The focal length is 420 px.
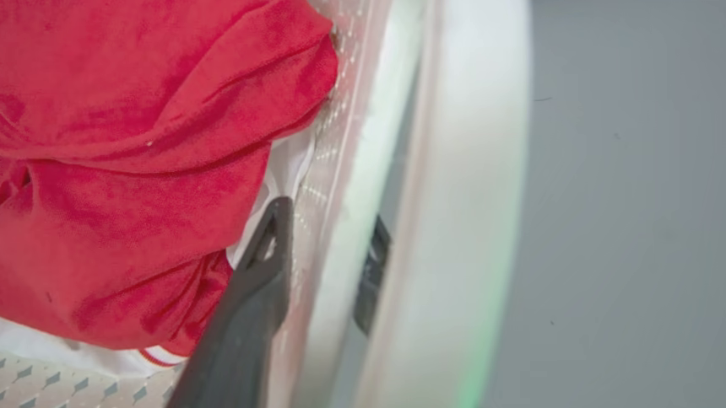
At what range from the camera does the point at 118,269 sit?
0.577ft

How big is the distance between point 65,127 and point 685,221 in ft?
1.812

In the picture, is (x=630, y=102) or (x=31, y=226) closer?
(x=31, y=226)

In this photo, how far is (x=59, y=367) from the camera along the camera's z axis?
0.197 metres

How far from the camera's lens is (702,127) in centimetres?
48.1

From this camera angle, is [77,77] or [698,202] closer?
[77,77]

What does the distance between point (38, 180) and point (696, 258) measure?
568mm

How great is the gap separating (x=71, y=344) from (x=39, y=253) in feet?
0.190

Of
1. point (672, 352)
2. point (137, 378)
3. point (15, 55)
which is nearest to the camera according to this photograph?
point (15, 55)

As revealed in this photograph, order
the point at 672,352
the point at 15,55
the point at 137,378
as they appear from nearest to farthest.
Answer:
1. the point at 15,55
2. the point at 137,378
3. the point at 672,352

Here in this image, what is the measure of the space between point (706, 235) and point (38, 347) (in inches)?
23.01

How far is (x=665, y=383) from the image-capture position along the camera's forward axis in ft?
1.424

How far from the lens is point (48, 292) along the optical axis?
0.170m

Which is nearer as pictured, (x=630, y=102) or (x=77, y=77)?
(x=77, y=77)

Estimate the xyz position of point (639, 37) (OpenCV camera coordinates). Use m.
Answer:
(0.300, -0.182, 0.479)

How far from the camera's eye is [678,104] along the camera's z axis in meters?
0.479

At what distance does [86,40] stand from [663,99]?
21.29 inches

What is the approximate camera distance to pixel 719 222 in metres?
0.473

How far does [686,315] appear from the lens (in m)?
0.450

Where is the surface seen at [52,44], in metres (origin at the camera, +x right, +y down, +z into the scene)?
(-0.142, -0.074, 0.173)

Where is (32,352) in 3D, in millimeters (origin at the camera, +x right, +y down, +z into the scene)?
(-164, 75, 192)

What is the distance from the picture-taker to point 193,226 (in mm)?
192

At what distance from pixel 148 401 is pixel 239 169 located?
12.7cm
